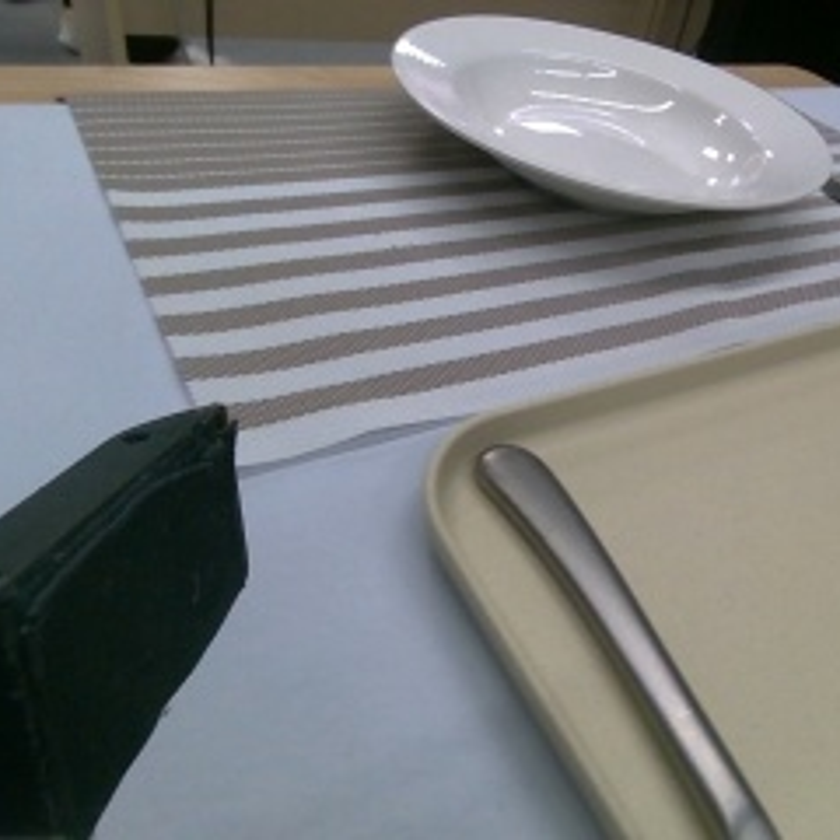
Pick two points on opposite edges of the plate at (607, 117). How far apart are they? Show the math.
Real size ≈ 19.9 cm
Edge pixels: (394, 67), (826, 175)
Size in pixels = √((826 - 394)² + (175 - 67)²) = 445 px
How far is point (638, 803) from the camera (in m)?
0.147
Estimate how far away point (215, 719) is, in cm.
14.9
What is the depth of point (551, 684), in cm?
16.2
